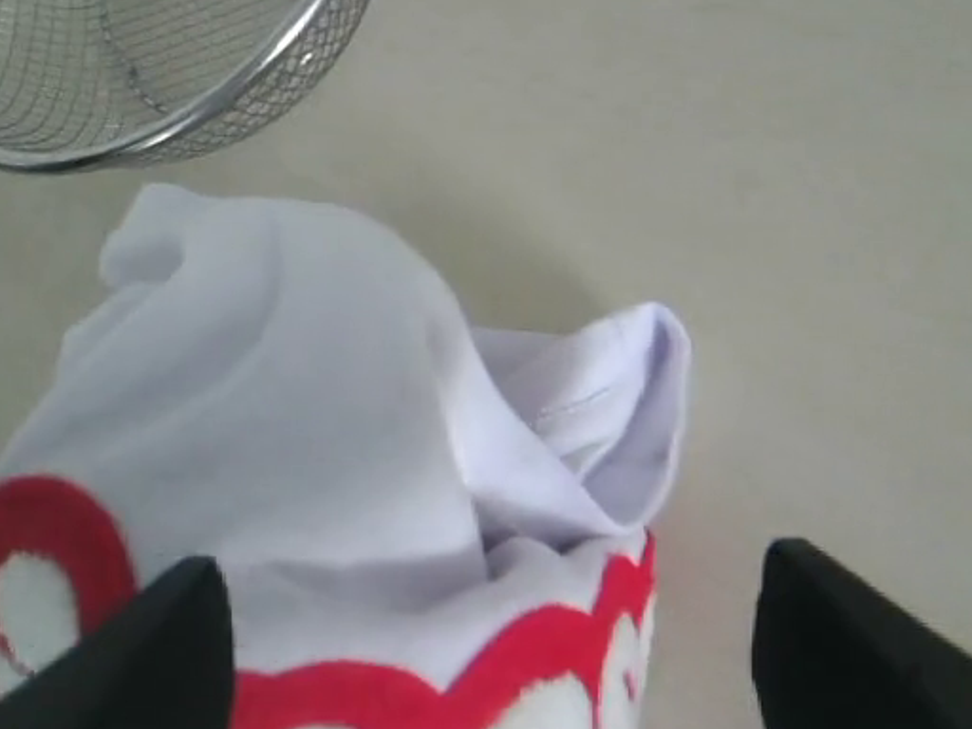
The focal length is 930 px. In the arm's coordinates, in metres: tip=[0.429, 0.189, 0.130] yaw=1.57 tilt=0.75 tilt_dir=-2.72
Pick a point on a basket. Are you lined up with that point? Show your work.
Basket: at (128, 65)
Where the gripper would land if lowered straight down: (670, 654)
Error right in the picture ≈ -0.207 m
Error up in the picture ≈ 0.226 m
Picture right, in the arm's axes = (cos(yaw), sin(yaw)) = (cos(1.57), sin(1.57)) = (0.001, 1.000)
Picture up, in the arm's axes = (-sin(yaw), cos(yaw)) = (-1.000, 0.001)
Move = error right · picture right + error up · picture up = -0.207 · (0.001, 1.000) + 0.226 · (-1.000, 0.001) = (-0.226, -0.207) m
New position = tip + move = (0.429, 0.189) + (-0.226, -0.207) = (0.203, -0.018) m
Distance to move = √((-0.226)² + (-0.207)²) = 0.306 m
Lined up (within 0.02 m)? 0.306 ≥ 0.02, so no
